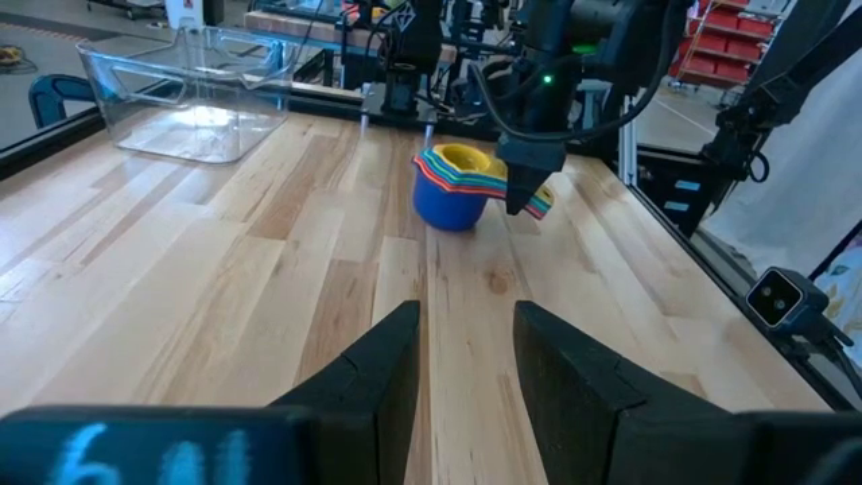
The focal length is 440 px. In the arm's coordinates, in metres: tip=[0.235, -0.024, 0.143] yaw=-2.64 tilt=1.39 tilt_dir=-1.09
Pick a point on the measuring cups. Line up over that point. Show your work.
Measuring cups: at (457, 190)
Spot straight below the gripper: below the picture
Gap right in the picture ≈ 0.025 m
Gap up in the picture ≈ 0.315 m
Picture right, in the arm's axes = (cos(yaw), sin(yaw)) = (cos(-2.64), sin(-2.64)) = (-0.877, -0.481)
Picture up, in the arm's axes = (-sin(yaw), cos(yaw)) = (0.481, -0.877)
Move = gap right × picture right + gap up × picture up = 0.025 × (-0.877, -0.481) + 0.315 × (0.481, -0.877) = (0.130, -0.288) m
New position = tip + move = (0.235, -0.024) + (0.130, -0.288) = (0.365, -0.312) m
Distance to move = √(0.130² + (-0.288)²) = 0.316 m
Lined up to begin with (within 0.02 m)? 0.316 ≥ 0.02, so no
